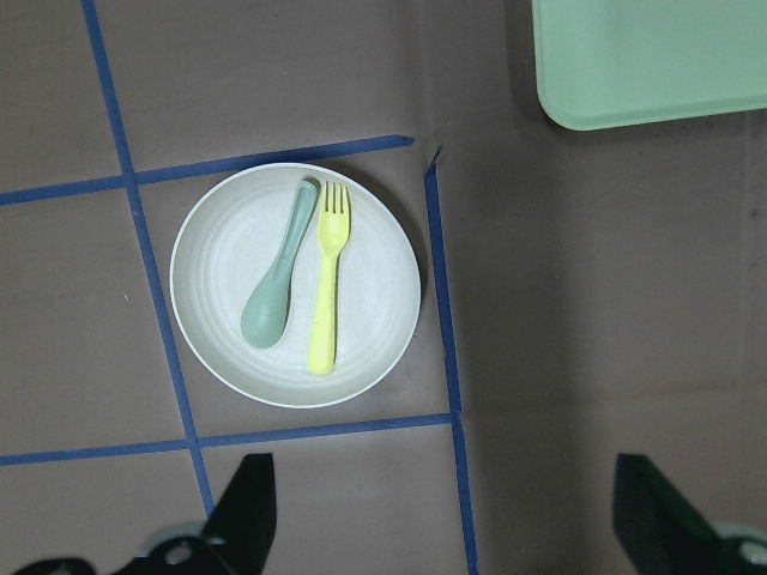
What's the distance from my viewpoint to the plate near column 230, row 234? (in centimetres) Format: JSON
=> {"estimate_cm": 46.6}
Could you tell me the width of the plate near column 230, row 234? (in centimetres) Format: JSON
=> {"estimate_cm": 20.5}
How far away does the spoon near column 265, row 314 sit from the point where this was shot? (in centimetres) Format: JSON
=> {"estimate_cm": 46.8}
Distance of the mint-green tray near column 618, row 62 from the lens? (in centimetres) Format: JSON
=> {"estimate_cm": 42.0}
